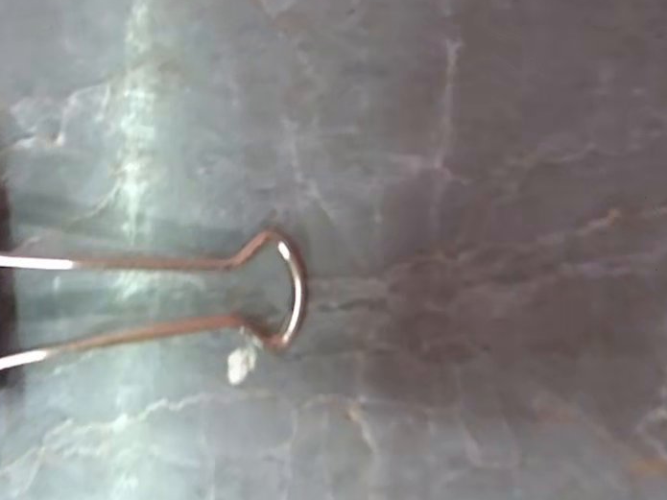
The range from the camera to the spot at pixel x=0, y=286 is 0.127m.
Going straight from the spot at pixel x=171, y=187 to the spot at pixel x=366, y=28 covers 0.047m.
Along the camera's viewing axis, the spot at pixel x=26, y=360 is 0.127m out.
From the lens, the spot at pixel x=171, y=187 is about 0.127m away.
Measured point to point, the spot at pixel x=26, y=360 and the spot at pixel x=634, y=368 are 0.118m apart.
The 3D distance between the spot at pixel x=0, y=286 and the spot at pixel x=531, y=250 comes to 0.106m.
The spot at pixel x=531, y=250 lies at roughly 0.133m from the camera.
